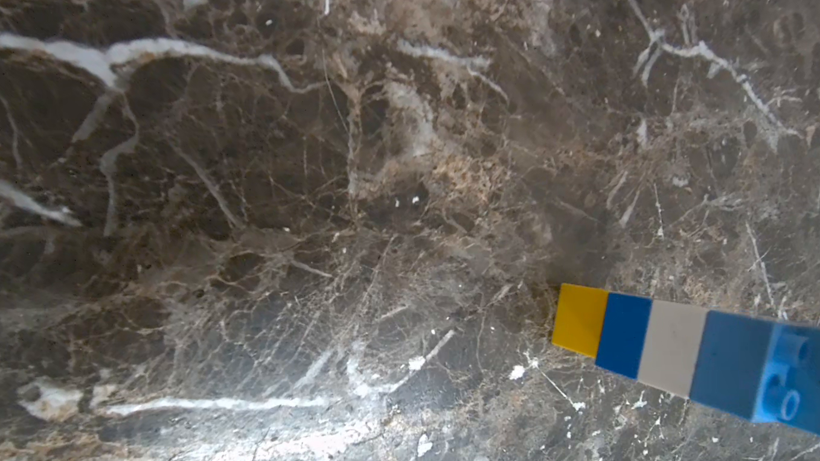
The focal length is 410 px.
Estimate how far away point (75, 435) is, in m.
0.14
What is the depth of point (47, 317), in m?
0.13
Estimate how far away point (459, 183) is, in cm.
18.6
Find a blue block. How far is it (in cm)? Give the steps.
Pixel: (627, 309)
Edge pixels: (615, 372), (631, 295)
Apparent size = √((631 − 615)² + (372 − 295)²) = 79 px
True size ≈ 3.1 cm
Distance = focal length × true size / apparent size = 410 × 3.1 / 79 = 16.1 cm
